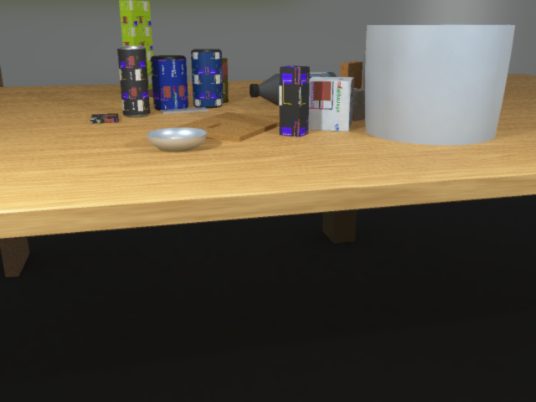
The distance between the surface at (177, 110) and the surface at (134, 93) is 4 inches.
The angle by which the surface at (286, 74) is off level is 90 degrees.
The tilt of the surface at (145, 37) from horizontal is 90 degrees.
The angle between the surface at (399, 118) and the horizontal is 86 degrees.
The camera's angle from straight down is 72 degrees.
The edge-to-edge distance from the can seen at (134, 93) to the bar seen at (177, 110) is 1 inch.
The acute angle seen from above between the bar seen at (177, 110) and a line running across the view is 22 degrees.
